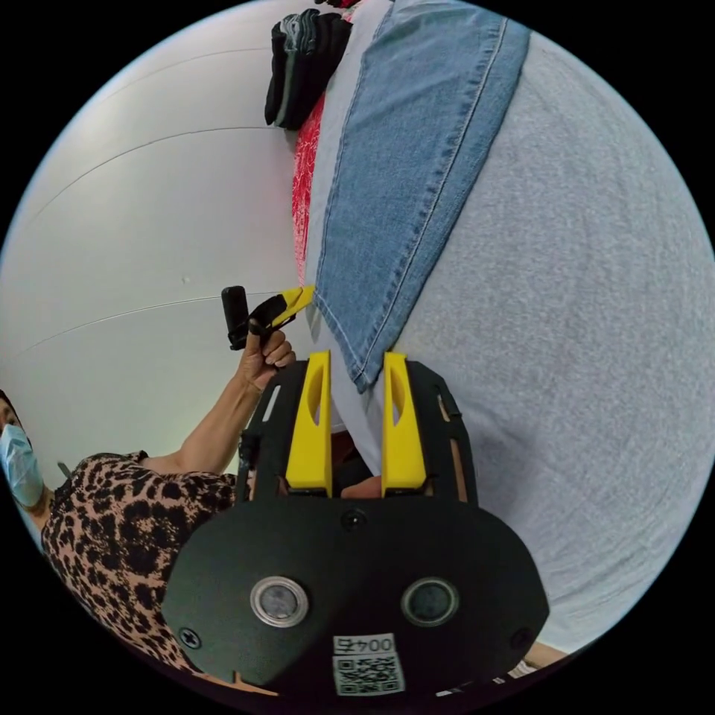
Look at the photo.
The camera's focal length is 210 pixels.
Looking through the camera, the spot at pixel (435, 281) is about 9 cm away.
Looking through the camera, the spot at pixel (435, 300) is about 9 cm away.
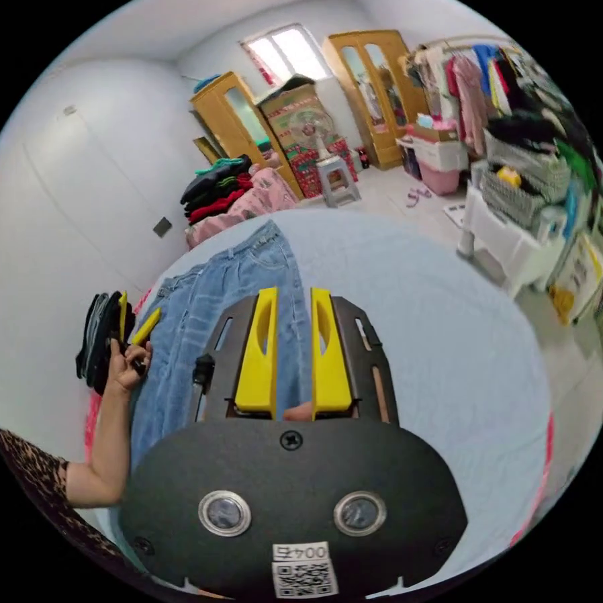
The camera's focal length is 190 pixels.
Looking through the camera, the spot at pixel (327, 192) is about 187 cm away.
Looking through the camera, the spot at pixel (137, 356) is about 33 cm away.
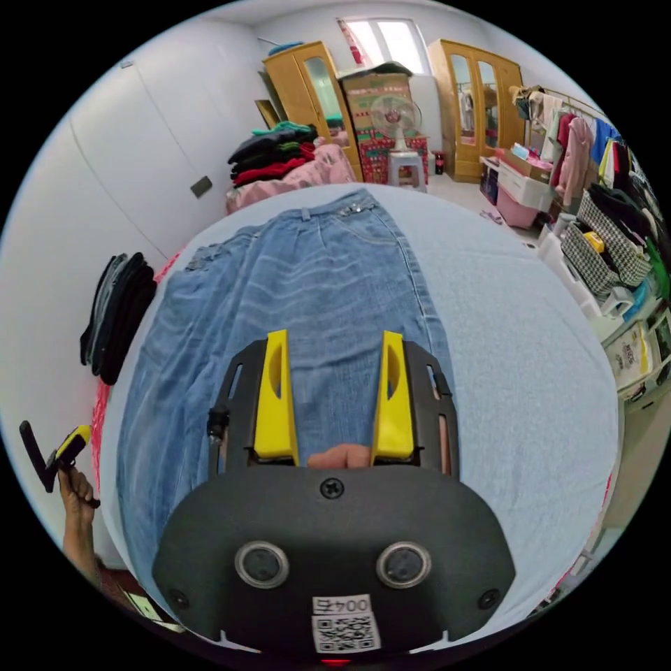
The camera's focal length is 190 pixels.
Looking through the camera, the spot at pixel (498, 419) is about 12 cm away.
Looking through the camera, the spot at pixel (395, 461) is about 6 cm away.
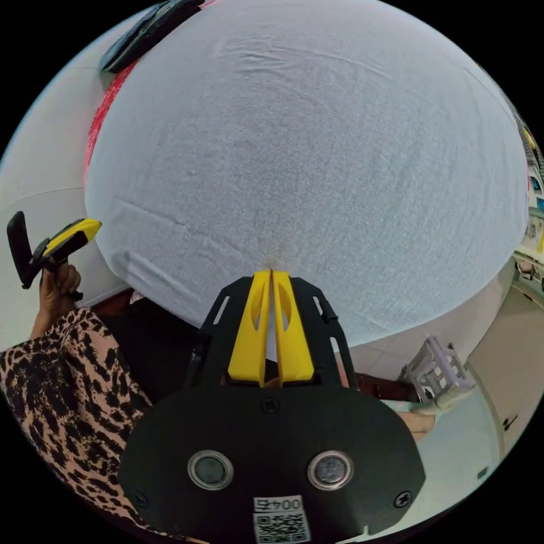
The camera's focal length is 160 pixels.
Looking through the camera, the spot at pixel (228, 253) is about 18 cm away.
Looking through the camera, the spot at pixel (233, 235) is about 17 cm away.
